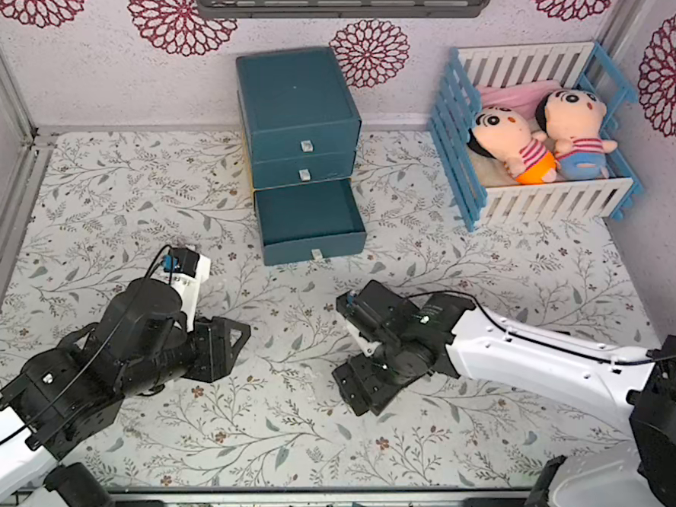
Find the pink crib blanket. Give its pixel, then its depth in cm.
(526, 97), 114.8 cm
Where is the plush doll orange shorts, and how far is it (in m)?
(527, 154), 1.042 m
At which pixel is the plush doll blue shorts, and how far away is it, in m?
(571, 119), 1.042 m
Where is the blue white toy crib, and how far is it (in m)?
(528, 130), 1.058 m
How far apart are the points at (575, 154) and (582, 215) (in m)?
0.132
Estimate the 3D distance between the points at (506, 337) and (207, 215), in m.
0.658
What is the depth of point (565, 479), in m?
0.628
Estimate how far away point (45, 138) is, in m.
1.263
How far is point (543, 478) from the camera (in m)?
0.700
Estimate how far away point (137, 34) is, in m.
1.107
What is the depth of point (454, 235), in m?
1.068
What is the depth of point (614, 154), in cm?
107.4
